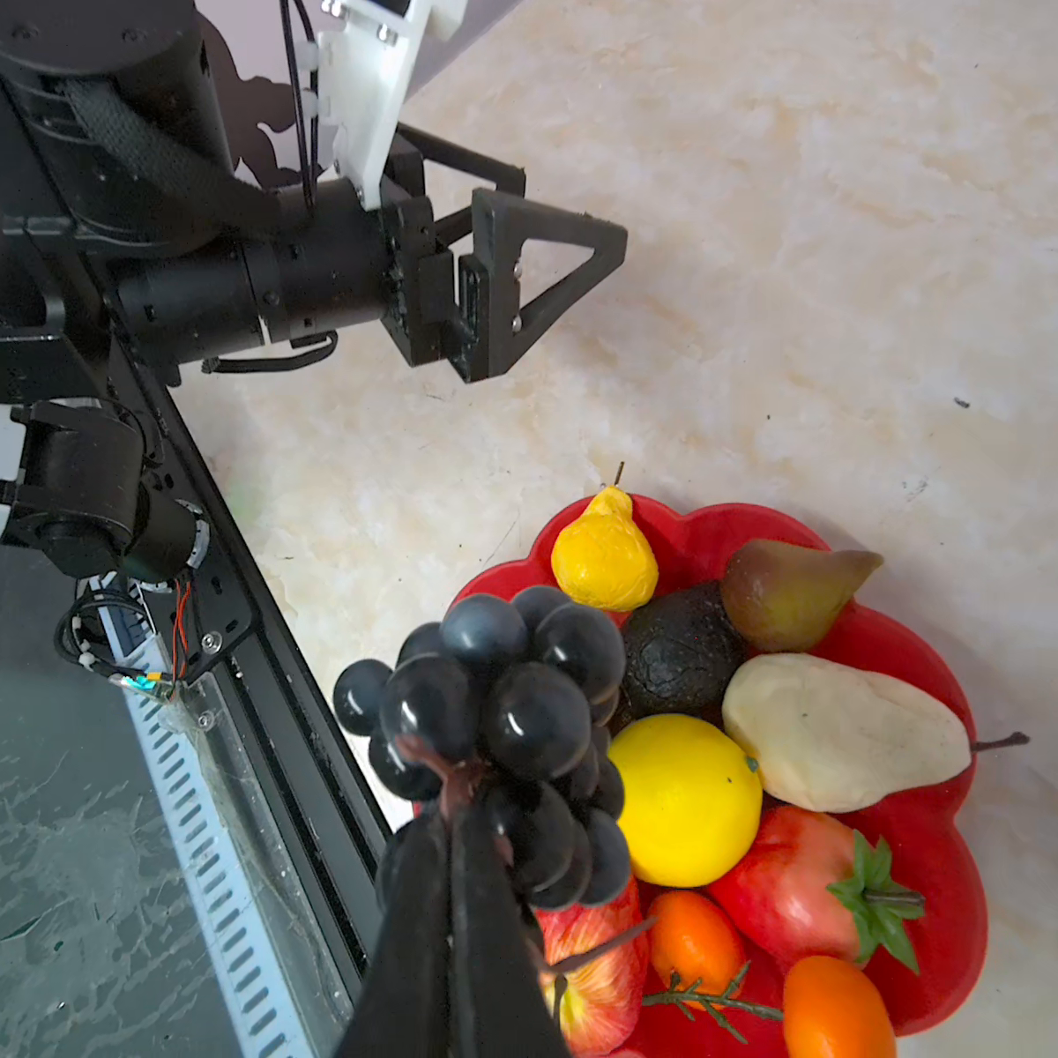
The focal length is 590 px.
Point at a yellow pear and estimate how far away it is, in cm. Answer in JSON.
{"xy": [601, 558], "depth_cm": 30.4}
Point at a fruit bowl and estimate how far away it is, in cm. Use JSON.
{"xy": [945, 825], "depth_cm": 24.6}
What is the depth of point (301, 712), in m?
0.409
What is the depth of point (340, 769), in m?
0.381
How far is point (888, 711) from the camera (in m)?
0.248
